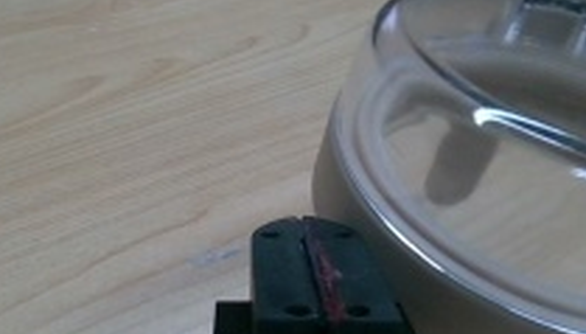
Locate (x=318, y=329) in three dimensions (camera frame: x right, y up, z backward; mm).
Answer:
(3, -22, -80)

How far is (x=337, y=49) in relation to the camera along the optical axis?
318mm

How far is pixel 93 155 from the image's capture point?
0.229 m

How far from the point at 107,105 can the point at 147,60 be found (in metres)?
0.039

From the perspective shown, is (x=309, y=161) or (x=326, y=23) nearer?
(x=309, y=161)

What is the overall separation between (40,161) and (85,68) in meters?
0.064

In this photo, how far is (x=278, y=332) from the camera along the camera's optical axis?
8.0cm

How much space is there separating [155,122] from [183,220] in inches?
2.25

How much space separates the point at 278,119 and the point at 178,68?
5.6 centimetres

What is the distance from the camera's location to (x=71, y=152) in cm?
22.9

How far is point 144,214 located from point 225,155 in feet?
0.148

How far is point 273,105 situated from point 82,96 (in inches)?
3.22

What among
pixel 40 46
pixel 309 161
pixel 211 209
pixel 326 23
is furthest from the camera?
pixel 326 23

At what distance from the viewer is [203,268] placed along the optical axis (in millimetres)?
196

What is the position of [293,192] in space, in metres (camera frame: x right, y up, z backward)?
(0.000, -0.010, -0.231)

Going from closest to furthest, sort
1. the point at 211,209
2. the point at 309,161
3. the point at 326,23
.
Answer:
the point at 211,209
the point at 309,161
the point at 326,23

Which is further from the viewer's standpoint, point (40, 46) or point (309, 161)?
point (40, 46)

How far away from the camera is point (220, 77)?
28.3 centimetres

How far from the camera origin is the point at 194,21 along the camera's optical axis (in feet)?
1.047

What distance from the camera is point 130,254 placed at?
0.641 feet

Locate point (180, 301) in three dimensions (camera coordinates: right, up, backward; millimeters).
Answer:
(-35, -42, -184)

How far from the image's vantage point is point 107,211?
0.684 ft
